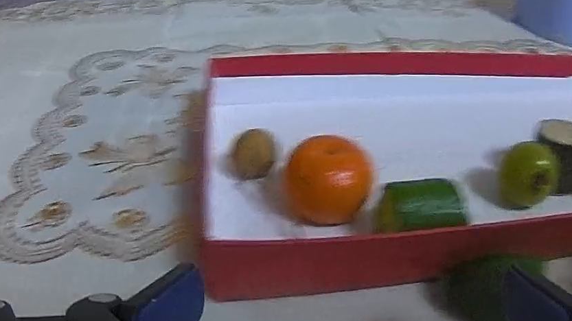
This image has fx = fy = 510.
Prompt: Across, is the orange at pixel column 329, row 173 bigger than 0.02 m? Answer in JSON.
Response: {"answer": true}

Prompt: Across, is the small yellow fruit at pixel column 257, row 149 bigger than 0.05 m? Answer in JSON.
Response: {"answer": false}

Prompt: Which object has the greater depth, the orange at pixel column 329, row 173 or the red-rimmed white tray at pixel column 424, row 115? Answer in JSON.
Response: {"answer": "red-rimmed white tray"}

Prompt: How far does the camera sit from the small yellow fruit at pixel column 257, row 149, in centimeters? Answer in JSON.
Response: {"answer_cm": 26.5}

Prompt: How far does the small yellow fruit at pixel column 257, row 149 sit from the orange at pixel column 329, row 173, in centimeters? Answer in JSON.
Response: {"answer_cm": 5.2}

